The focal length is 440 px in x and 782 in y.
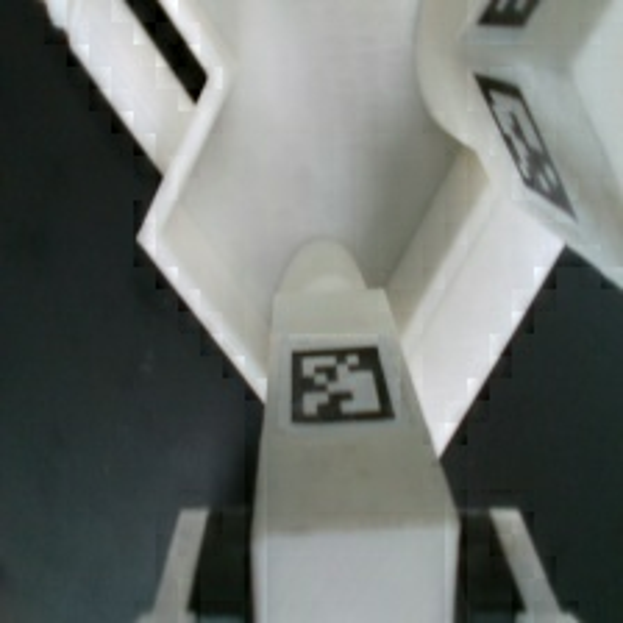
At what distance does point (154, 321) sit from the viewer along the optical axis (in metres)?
0.15

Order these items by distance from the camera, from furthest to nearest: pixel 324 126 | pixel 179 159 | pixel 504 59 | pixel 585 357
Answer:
pixel 585 357, pixel 324 126, pixel 179 159, pixel 504 59

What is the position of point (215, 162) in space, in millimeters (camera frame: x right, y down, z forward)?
(-32, -26, 141)

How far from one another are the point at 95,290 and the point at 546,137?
5.28 inches

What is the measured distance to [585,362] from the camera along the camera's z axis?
167 mm

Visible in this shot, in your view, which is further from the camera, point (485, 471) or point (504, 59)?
point (485, 471)

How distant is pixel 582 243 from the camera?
8.4 centimetres

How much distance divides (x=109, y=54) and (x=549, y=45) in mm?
104

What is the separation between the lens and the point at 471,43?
94mm

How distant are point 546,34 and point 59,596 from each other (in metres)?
0.19

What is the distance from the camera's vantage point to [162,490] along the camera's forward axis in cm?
16.2

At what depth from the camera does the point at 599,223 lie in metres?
0.07

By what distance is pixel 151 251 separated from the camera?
0.12m

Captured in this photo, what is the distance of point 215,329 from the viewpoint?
0.404 ft

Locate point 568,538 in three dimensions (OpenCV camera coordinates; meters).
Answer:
(0.104, 0.054, 0.182)

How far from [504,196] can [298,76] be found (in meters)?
0.07

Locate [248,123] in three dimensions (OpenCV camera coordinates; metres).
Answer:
(-0.021, -0.033, 0.140)

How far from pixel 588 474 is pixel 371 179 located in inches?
4.48

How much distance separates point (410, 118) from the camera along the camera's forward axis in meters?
0.14

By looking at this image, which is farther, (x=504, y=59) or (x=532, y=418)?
(x=532, y=418)

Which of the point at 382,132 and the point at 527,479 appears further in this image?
the point at 527,479

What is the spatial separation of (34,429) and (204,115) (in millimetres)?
96

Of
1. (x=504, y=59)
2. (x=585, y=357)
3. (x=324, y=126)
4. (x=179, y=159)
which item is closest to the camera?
(x=504, y=59)
